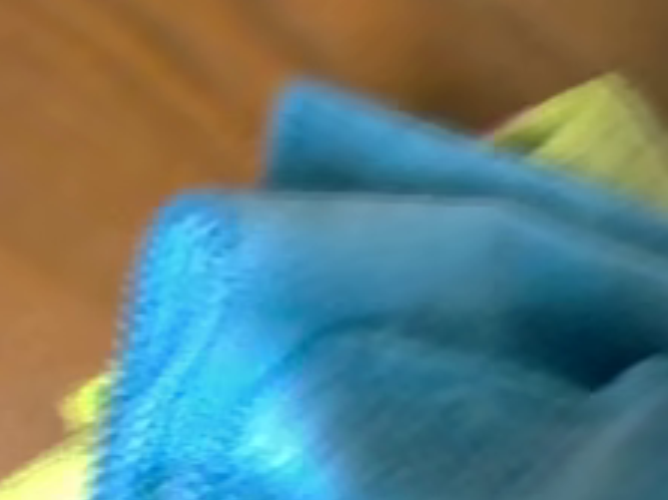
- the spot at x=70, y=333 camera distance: 26.5 cm.
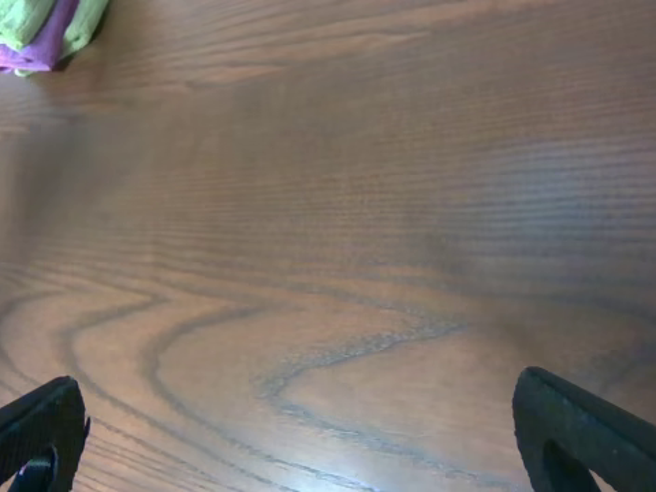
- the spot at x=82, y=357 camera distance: 30.9 cm.
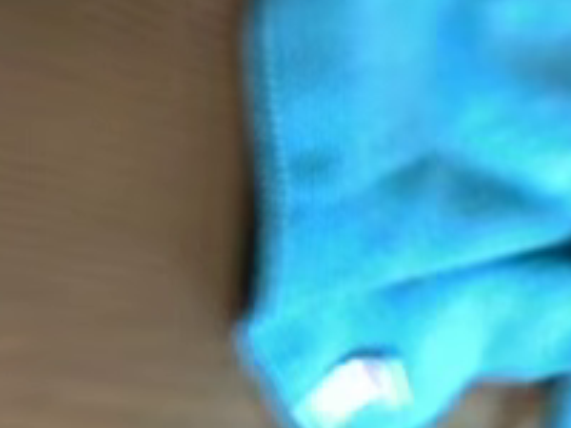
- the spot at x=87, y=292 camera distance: 23.5 cm.
